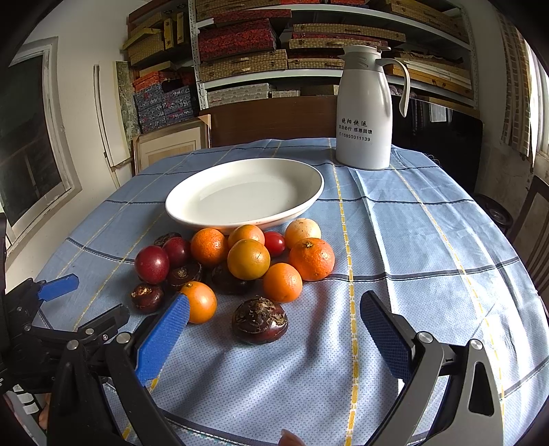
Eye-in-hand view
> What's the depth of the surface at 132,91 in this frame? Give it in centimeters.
Approximately 107.4 cm.
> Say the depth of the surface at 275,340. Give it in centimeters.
Approximately 15.3 cm.
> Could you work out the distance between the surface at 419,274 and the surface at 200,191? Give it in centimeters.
Approximately 37.8 cm.
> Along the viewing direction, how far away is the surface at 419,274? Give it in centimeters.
Approximately 19.3 cm.
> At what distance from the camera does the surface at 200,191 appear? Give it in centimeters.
Approximately 37.8 cm.
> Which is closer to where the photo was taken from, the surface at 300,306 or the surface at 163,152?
The surface at 300,306.
